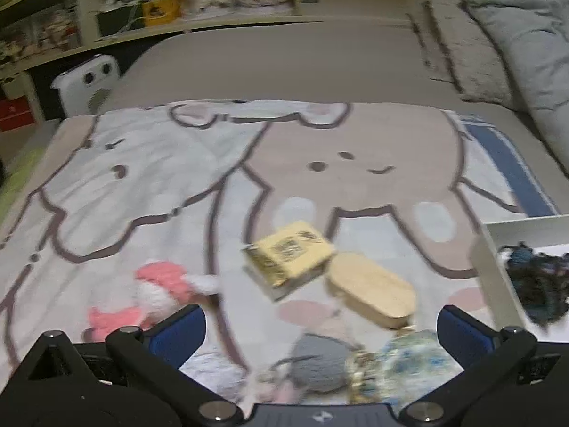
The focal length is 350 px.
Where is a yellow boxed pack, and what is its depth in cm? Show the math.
Pixel: (289, 257)
Edges: (277, 231), (307, 280)
Size in the image = sqrt((307 - 277)^2 + (280 - 231)^2) = 57 px
Actual size ≈ 5.6 cm
Depth = focal length * actual size / size in the image = 350 * 5.6 / 57 = 34.4 cm
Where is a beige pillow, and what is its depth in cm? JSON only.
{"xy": [480, 77], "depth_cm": 66.2}
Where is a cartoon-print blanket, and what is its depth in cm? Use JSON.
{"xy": [182, 183], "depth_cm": 42.2}
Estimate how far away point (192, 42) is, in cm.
81.5
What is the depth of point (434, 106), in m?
0.647
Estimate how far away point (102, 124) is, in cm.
49.6
